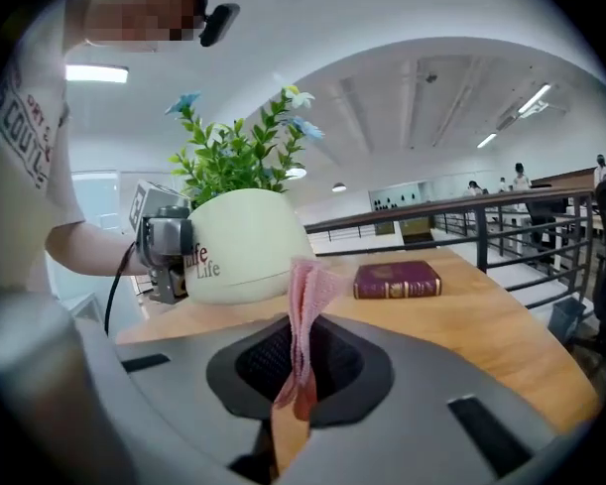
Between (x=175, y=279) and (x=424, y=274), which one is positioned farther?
(x=424, y=274)

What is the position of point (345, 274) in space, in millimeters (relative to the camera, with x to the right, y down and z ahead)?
(171, 128, 584)

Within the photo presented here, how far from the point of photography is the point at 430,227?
4.493 meters

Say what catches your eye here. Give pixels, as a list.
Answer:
- cloth [308, 295]

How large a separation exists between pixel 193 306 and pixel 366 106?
4.544 meters

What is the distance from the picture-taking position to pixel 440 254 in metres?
0.527

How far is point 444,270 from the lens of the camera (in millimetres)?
387

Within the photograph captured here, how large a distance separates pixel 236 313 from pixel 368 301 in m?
0.378

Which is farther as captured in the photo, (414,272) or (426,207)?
(426,207)

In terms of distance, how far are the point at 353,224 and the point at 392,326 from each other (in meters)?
0.740

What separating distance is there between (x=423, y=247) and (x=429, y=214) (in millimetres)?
189

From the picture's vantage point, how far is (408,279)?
33.1cm

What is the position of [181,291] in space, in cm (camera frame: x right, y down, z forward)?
(-14.7, 5.9, 14.8)

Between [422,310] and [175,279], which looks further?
[422,310]

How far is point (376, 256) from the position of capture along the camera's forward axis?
0.733 meters

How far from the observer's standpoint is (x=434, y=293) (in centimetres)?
28.4

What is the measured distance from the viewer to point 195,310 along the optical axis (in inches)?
17.65

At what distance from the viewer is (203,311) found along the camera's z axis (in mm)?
438
